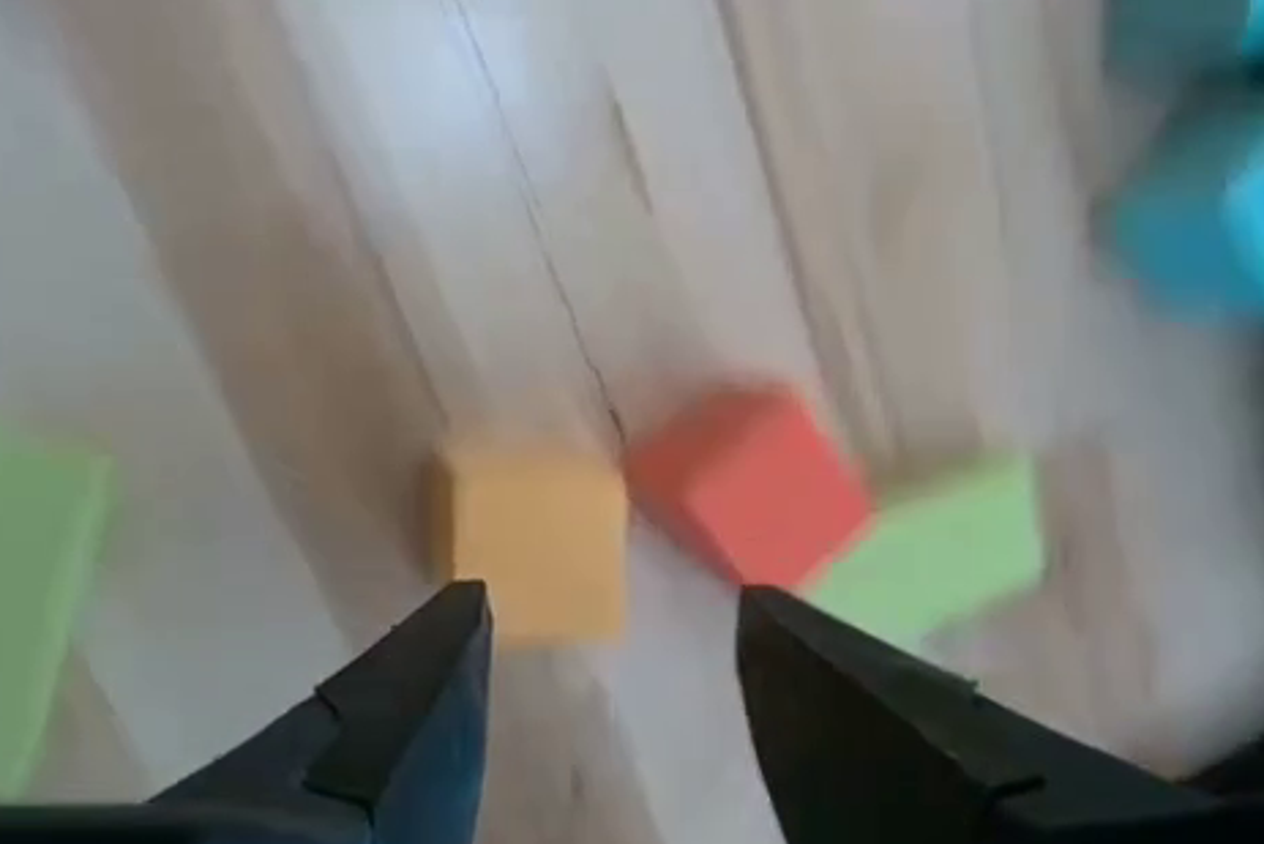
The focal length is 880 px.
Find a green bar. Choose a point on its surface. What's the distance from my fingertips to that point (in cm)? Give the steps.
Where the fingertips would meet: pixel (624, 622), depth ≈ 10.9 cm
Green bar: pixel (937, 553), depth ≈ 18.2 cm
Forward = object depth − fingertip depth = 18.2 − 10.9 = 7.3 cm
Right of the fingertips ≈ 7.2 cm
Down from the fingertips ≈ -0.2 cm
Distance = √(forward² + right² + down²) = √(7.3² + 7.2² + (-0.2)²) = 10.3 cm
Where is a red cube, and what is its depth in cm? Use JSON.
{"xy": [746, 484], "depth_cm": 15.3}
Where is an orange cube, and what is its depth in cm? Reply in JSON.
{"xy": [533, 542], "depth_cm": 14.7}
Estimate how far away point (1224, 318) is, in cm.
20.6
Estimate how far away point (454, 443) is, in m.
0.17
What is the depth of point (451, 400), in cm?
16.9
